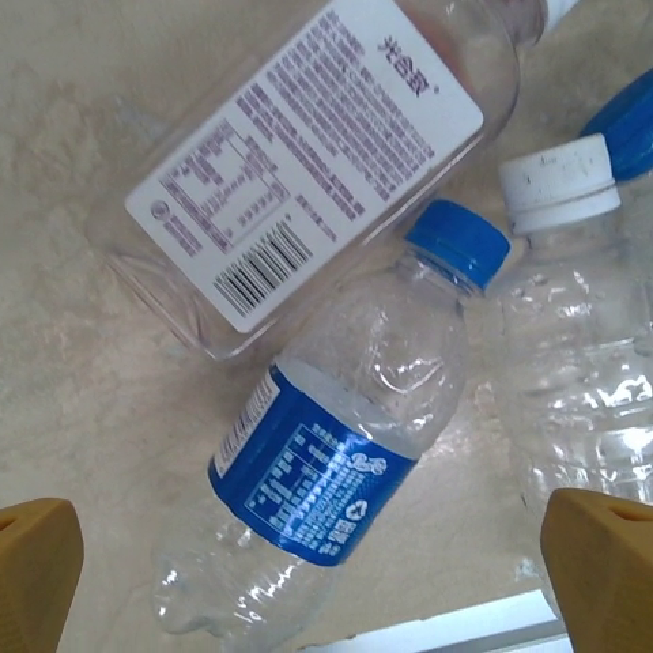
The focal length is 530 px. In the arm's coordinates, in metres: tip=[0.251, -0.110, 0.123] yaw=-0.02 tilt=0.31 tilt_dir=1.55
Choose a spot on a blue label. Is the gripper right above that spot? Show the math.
Blue label: at (302, 479)
Spot straight below the gripper: (305, 416)
Gap right in the picture ≈ -0.001 m
Gap up in the picture ≈ -0.017 m
Picture right, in the arm's axes = (cos(yaw), sin(yaw)) = (cos(-0.02), sin(-0.02)) = (1.000, -0.020)
Picture up, in the arm's axes = (-sin(yaw), cos(yaw)) = (0.020, 1.000)
Move = gap right · picture right + gap up · picture up = -0.001 · (1.000, -0.020) + (-0.017) · (0.020, 1.000) = (-0.001, -0.017) m
New position = tip + move = (0.251, -0.110) + (-0.001, -0.017) = (0.250, -0.127) m
Distance to move = √((-0.001)² + (-0.017)²) = 0.017 m
Lined up (within 0.02 m)? 0.017 < 0.02, so yes
